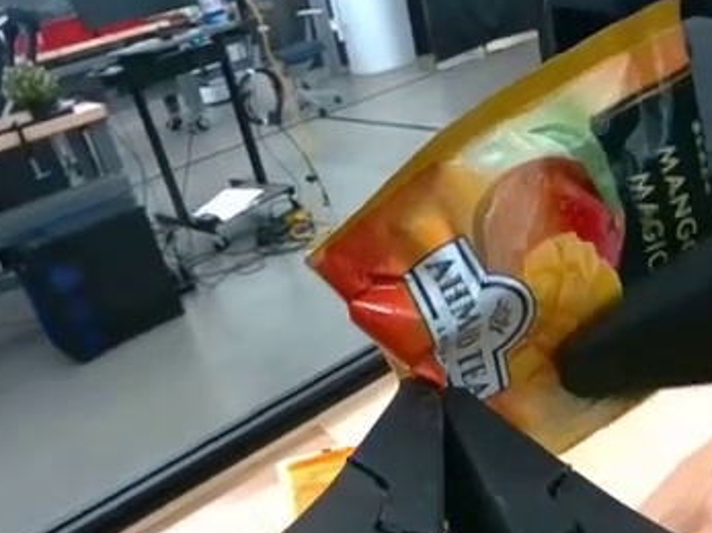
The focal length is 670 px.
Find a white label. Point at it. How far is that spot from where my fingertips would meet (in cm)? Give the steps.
Where the fingertips would meet: at (446, 414), depth ≈ 11.0 cm
White label: at (477, 304), depth ≈ 11.7 cm
Forward = object depth - fingertip depth = 11.7 - 11.0 = 0.7 cm
Right of the fingertips ≈ 0.6 cm
Down from the fingertips ≈ -1.8 cm
Distance = √(forward² + right² + down²) = √(0.7² + 0.6² + (-1.8)²) = 2.0 cm
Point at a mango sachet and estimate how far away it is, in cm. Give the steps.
Position in the image: (550, 197)
Edge pixels: (405, 371), (696, 102)
Size in the image = √((696 - 405)² + (371 - 102)²) = 396 px
Real size ≈ 7.3 cm
Depth = focal length × real size / size in the image = 670 × 7.3 / 396 = 12.4 cm
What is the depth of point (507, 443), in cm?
8.2
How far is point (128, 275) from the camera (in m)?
2.75
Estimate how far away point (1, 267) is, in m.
3.27
